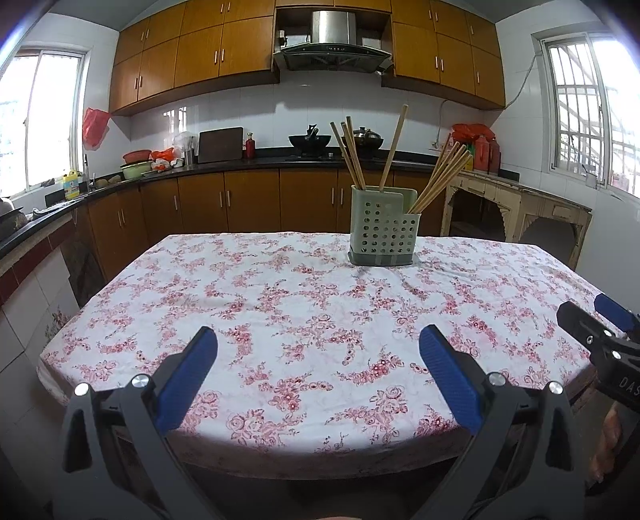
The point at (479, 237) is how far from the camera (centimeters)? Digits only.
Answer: 123
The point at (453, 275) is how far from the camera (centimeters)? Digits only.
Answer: 44
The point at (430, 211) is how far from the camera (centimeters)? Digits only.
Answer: 166
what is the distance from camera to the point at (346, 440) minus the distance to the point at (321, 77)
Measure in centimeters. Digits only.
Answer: -154
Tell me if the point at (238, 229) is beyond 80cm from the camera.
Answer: Yes
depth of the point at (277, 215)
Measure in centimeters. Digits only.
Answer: 165
